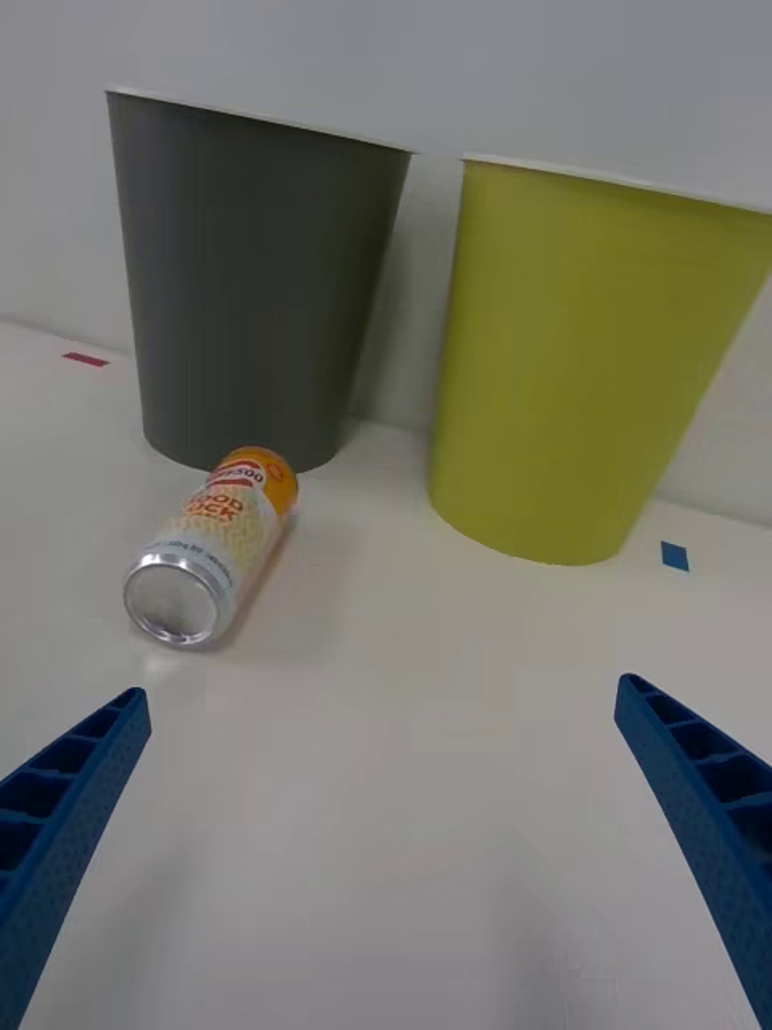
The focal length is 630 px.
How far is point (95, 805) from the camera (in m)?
0.118
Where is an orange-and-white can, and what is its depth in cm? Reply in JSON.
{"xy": [211, 544], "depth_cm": 29.4}
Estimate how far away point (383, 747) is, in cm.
27.2
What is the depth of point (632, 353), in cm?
34.4
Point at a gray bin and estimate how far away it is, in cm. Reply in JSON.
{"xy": [253, 276], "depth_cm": 38.2}
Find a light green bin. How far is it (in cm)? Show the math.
Location: (591, 358)
Endpoints: (558, 564), (623, 185)
Size in the image = sqrt((623 - 558)**2 + (564 - 185)**2) = 385 px
Actual size ~ 23.0 cm
Distance = focal length * actual size / size in the image = 630 * 23.0 / 385 = 37.6 cm
